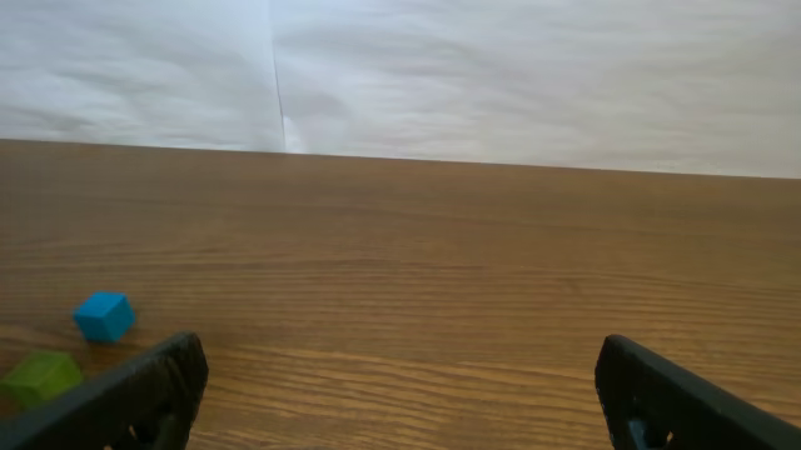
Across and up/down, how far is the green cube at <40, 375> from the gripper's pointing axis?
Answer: 23.1 cm to the left, 13.2 cm down.
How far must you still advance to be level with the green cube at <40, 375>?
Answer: 10.7 cm.
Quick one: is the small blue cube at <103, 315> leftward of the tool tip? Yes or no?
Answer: Yes.
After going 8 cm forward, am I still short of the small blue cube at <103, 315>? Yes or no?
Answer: Yes.
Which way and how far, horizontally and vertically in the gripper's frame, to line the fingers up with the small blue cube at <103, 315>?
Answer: 22.7 cm to the left, 13.0 cm down.
